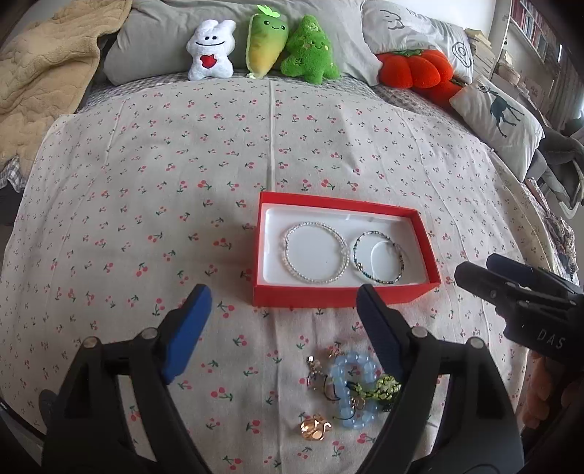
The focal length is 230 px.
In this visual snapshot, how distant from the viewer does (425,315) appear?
20.1 cm

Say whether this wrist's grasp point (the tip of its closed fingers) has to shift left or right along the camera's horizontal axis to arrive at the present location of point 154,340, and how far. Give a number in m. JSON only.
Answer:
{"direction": "left", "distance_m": 0.047}

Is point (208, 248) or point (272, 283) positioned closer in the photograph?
point (272, 283)

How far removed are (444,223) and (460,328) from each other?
0.162 metres

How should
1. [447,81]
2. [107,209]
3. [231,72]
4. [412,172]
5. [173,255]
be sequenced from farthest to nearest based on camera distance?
[447,81] > [231,72] > [412,172] > [107,209] > [173,255]

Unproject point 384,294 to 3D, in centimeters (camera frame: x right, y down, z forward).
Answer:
(9.1, 5.8, 17.9)

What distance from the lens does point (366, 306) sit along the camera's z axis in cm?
9.9

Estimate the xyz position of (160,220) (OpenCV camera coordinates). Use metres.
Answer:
(-0.140, -0.011, 0.230)

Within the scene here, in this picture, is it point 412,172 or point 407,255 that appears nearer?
point 407,255

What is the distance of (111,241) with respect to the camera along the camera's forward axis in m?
0.204

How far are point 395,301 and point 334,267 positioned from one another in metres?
0.081

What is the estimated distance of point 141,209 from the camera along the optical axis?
234mm

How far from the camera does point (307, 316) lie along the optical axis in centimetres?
19.8

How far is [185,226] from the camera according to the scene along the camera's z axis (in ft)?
0.752

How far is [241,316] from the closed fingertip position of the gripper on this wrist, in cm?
7.8

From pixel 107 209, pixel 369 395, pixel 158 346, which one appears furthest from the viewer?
pixel 107 209

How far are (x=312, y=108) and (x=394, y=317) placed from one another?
370 mm

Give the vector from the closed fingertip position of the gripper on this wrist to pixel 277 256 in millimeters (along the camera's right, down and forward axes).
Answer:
(-4, -12, 60)

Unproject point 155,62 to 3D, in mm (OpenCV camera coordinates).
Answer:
(-355, -468, 420)

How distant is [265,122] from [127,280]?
0.298m

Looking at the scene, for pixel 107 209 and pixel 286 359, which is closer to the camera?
pixel 286 359

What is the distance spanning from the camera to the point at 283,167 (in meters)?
0.289

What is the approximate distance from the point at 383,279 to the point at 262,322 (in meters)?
0.117

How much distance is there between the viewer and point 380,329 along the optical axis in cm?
8.1

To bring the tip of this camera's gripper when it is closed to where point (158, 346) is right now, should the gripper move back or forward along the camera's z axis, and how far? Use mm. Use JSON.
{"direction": "back", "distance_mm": 65}

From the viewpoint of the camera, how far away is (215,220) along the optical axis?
0.781ft

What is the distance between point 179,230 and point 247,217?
0.077 metres
